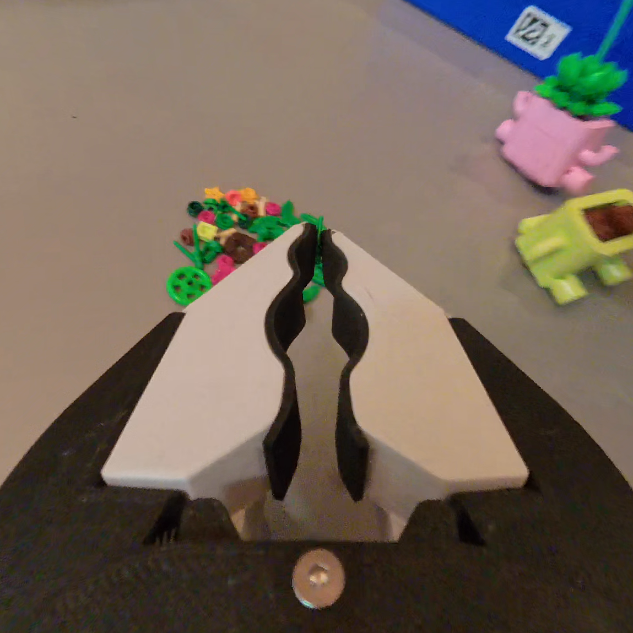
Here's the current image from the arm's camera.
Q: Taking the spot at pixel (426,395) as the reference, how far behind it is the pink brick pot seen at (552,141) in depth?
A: 19.6 cm
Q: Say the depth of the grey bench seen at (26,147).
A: 20.1 cm
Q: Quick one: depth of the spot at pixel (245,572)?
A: 5.4 cm
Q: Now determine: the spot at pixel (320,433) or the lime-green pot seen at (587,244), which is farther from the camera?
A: the lime-green pot seen at (587,244)
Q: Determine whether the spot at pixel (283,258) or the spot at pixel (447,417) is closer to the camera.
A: the spot at pixel (447,417)
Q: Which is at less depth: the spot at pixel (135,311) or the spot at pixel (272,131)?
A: the spot at pixel (135,311)
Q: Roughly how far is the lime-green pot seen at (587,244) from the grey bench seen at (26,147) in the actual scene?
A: 28.0 cm
